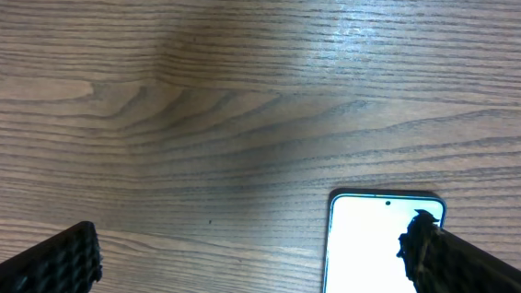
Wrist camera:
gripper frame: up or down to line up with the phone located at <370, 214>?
down
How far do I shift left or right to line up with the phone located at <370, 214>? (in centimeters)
right by 9.1
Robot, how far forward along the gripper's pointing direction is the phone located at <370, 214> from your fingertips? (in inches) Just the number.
3.7
